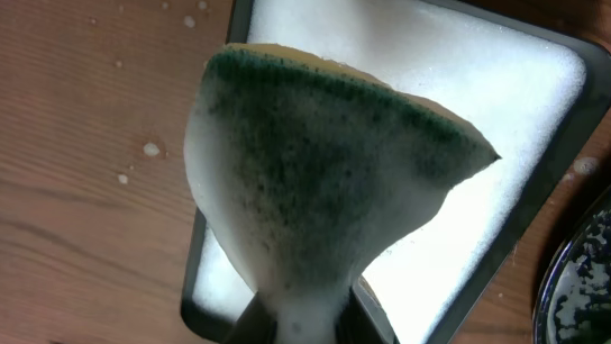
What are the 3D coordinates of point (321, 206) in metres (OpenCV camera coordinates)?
(0.003, 0.007, 0.078)

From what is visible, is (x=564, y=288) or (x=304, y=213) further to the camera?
(x=564, y=288)

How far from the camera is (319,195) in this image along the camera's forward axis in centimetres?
7.7

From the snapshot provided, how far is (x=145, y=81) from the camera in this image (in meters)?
0.242

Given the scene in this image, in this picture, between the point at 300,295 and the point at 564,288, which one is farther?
the point at 564,288

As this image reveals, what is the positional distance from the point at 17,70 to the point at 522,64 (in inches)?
12.61

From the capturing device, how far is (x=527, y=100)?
19.9 centimetres

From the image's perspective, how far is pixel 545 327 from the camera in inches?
10.81

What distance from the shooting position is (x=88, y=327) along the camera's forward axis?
1.186 ft

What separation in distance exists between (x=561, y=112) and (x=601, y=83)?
0.025 meters

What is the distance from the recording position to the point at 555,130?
0.687ft

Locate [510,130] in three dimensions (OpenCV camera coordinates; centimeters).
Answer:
(11.8, -2.4, 20.8)

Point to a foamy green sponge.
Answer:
(326, 153)

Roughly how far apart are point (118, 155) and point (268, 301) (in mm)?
235

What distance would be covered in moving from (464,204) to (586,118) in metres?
0.083

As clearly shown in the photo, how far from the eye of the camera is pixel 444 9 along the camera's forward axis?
0.574 feet

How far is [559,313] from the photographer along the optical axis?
10.68 inches
